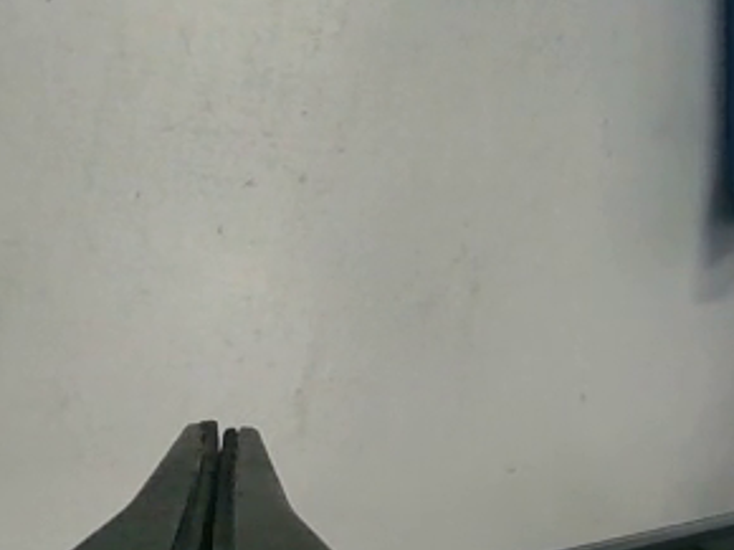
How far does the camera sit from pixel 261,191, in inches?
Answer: Approx. 14.5 inches.
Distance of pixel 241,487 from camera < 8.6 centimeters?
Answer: No.
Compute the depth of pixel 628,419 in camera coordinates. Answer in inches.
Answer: Approx. 22.5 inches.
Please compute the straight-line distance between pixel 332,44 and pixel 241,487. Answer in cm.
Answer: Approx. 28.0 centimeters.
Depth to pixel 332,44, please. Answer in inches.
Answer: Approx. 14.6 inches.
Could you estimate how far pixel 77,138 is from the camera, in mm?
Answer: Approx. 315 millimeters.
